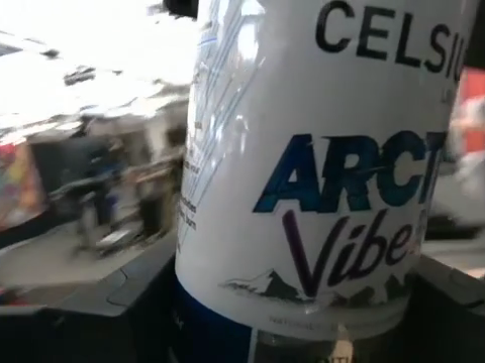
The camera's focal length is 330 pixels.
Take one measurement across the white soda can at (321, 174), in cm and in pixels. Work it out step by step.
Physical span ≈ 5.2 cm
Edges: (186, 161), (432, 185)
Span in pixels = sqrt((432 - 186)^2 + (185 - 161)^2) = 247 px
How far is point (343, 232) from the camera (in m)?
0.062
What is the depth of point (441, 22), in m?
0.059
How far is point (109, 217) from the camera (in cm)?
428.8
